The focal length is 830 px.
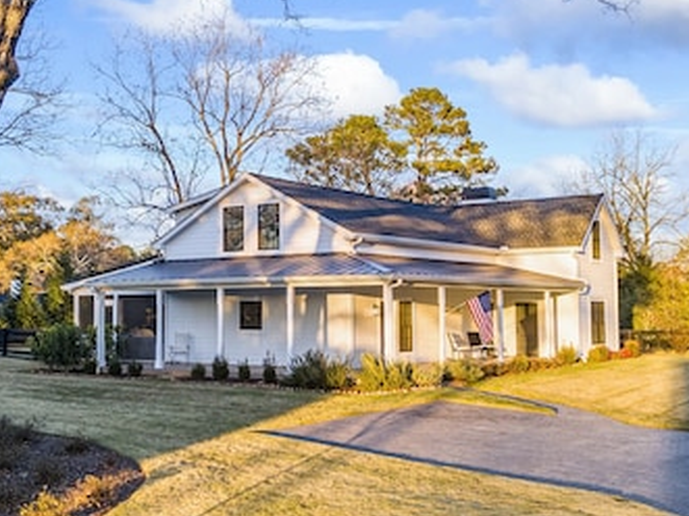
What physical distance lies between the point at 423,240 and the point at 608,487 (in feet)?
48.5

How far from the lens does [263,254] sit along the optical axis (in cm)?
2359

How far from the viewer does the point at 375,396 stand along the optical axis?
1706 centimetres

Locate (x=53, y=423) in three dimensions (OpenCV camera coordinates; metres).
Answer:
(-4.25, 2.42, 11.80)

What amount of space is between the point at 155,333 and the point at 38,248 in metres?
20.6

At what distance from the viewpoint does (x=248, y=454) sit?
391 inches

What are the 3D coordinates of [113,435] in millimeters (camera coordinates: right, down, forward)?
(-3068, 2363, 10800)

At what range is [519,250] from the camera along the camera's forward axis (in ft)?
92.7

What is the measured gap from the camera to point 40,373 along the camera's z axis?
885 inches

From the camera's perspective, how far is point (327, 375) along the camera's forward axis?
18.3 meters

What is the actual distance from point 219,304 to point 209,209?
4.99 m

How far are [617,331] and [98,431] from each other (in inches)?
913

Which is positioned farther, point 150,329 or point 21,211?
point 21,211

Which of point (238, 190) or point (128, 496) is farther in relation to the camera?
point (238, 190)

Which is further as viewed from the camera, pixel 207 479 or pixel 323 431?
pixel 323 431

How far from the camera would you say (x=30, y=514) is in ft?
21.2

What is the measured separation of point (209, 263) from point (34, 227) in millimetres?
28071

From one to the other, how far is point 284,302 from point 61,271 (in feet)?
47.7

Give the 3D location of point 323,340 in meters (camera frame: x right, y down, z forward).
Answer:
(-0.58, 2.20, 22.21)

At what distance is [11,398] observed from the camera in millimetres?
15672

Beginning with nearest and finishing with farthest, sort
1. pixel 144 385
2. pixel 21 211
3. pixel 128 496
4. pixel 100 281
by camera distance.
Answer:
1. pixel 128 496
2. pixel 144 385
3. pixel 100 281
4. pixel 21 211

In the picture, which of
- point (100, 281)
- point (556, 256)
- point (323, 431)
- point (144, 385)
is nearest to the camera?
point (323, 431)

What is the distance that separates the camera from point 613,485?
32.9 feet
